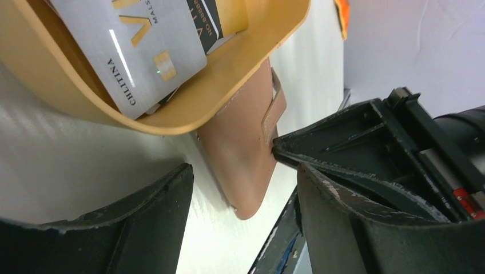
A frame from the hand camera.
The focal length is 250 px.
Question: If the image were flipped top to bottom before planning, on which side, left or right, would the silver card at pixel (135, 35) appear?
Answer: left

Question: Is the claim 'the silver card at pixel (135, 35) is not on the right side of the photo' correct?
Answer: yes

